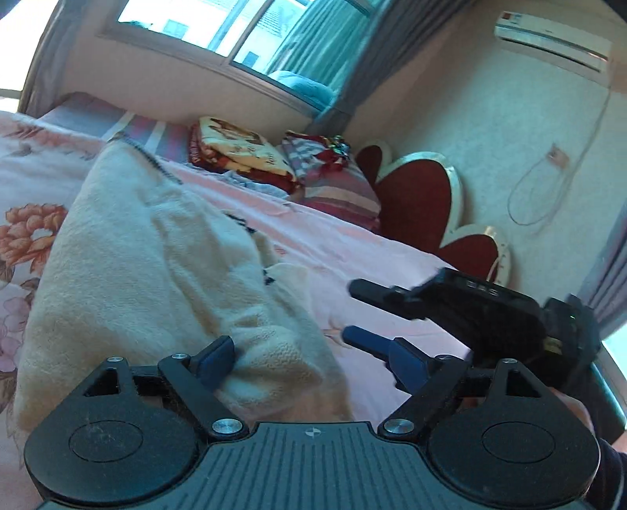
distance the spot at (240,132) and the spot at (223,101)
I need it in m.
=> 0.28
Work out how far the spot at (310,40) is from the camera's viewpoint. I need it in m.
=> 2.45
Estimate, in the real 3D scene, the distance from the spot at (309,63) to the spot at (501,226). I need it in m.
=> 2.68
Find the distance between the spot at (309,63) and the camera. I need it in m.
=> 2.62
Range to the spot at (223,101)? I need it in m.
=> 1.48
